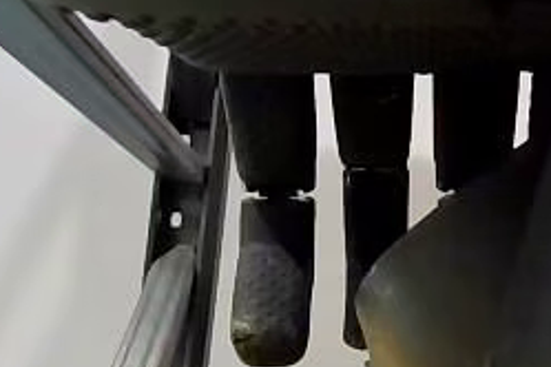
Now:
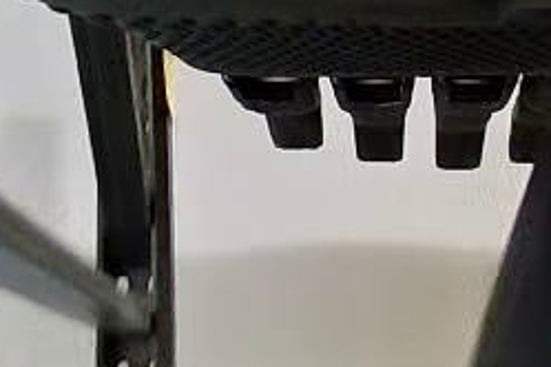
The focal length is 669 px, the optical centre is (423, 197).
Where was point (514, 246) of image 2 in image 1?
on the gripper
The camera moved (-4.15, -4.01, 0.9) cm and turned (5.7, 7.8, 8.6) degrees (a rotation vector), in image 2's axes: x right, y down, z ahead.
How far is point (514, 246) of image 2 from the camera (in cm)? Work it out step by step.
In image 1: it moves with the camera, so can't triangulate
Estimated depth ~ 7.7 cm
